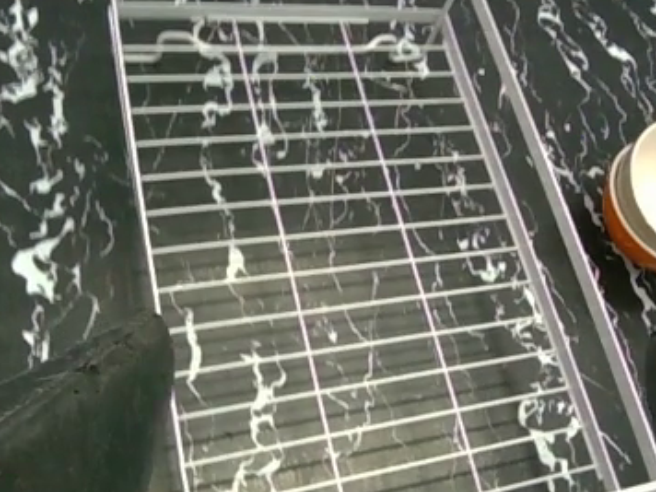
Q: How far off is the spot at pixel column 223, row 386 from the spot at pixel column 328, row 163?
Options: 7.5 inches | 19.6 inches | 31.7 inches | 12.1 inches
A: 7.5 inches
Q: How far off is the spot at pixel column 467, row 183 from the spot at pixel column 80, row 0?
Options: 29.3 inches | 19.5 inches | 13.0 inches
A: 13.0 inches
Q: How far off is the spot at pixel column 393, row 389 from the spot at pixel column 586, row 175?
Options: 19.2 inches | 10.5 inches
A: 10.5 inches
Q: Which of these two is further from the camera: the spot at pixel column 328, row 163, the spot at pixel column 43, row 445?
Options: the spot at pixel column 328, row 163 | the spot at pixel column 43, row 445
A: the spot at pixel column 328, row 163
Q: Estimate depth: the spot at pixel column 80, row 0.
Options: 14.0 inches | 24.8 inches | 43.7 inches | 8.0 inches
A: 24.8 inches
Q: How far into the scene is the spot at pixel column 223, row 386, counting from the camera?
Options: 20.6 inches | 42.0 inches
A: 20.6 inches
